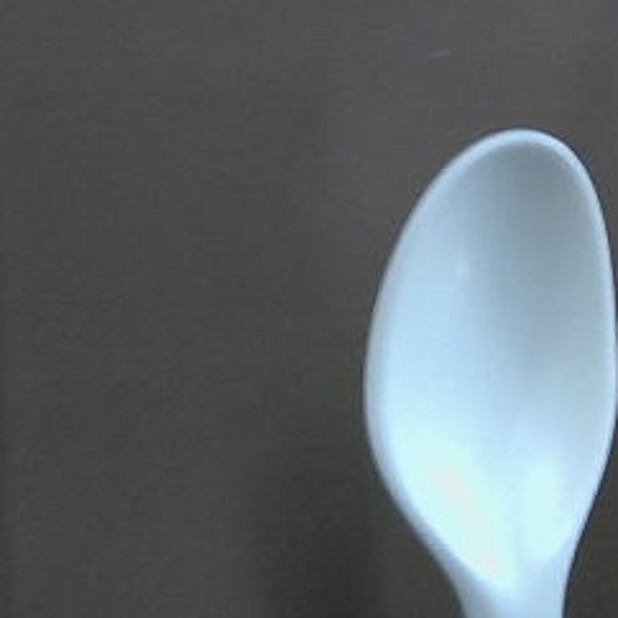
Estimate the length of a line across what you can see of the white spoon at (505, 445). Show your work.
True size ≈ 4.2 cm
Edges: (374, 445), (609, 445)
Size in the image = 609 − 374 = 235 px
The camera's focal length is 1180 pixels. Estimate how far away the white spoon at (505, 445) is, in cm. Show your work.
Distance from the camera = focal length × true size / size in the image = 1180 × 4.2 / 235 = 21.1 cm
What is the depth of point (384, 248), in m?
0.31
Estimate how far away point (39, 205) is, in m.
0.31
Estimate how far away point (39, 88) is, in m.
0.31
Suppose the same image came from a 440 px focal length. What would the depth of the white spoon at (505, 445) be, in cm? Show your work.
Distance from the camera = focal length × true size / size in the image = 440 × 4.2 / 235 = 7.9 cm
